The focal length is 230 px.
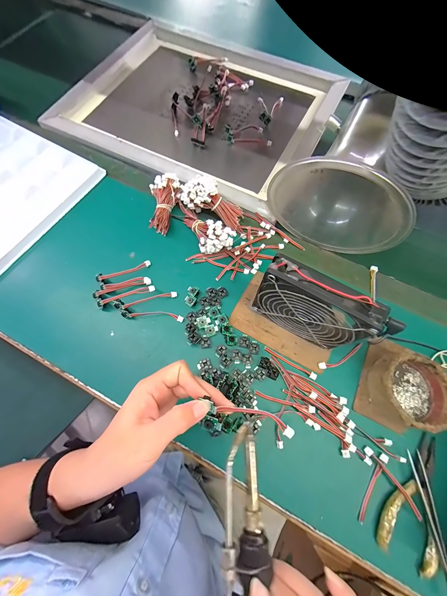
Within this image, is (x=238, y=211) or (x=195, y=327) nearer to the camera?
(x=195, y=327)

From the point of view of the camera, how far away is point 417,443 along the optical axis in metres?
0.278

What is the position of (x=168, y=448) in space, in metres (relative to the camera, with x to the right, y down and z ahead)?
(-0.099, 0.272, 0.415)

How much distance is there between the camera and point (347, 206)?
1.089 ft

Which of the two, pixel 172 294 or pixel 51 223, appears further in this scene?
pixel 51 223

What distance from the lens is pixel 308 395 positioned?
289 millimetres

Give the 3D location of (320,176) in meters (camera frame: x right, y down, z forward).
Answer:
(0.140, -0.176, 0.330)

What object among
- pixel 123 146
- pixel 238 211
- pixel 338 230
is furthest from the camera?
pixel 123 146

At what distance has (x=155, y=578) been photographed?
0.193m

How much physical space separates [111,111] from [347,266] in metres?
0.589

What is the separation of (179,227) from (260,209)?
0.461ft

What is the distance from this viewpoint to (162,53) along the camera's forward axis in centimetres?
55.3

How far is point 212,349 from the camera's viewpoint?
0.318 metres

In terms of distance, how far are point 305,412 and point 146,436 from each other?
19.6cm

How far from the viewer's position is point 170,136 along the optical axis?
474 millimetres

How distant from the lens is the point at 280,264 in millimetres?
231

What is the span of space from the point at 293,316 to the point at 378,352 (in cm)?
14.4

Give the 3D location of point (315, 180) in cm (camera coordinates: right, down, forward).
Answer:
(13.2, -17.0, 33.0)

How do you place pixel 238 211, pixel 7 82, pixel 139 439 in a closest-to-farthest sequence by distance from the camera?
pixel 139 439, pixel 238 211, pixel 7 82

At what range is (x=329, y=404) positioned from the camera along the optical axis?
28.7 cm

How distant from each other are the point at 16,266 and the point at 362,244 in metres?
0.529

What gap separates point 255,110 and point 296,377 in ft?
1.804

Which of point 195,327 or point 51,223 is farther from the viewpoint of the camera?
point 51,223
